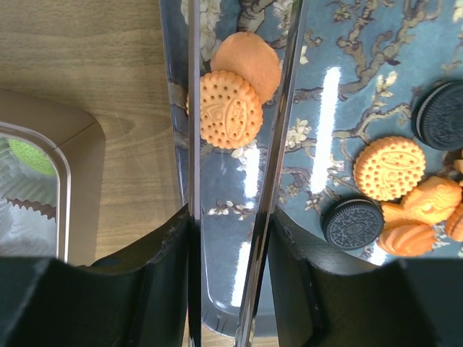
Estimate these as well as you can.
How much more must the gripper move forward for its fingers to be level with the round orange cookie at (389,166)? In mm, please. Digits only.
47
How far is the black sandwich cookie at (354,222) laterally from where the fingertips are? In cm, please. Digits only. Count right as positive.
+9
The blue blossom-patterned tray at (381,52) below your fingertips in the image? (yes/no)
no
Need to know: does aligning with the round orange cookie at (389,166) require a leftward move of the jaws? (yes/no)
no
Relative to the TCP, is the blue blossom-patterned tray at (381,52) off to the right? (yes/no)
yes
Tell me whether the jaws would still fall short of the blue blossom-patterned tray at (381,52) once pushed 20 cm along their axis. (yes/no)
no
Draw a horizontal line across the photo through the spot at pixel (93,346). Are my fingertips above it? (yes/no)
yes
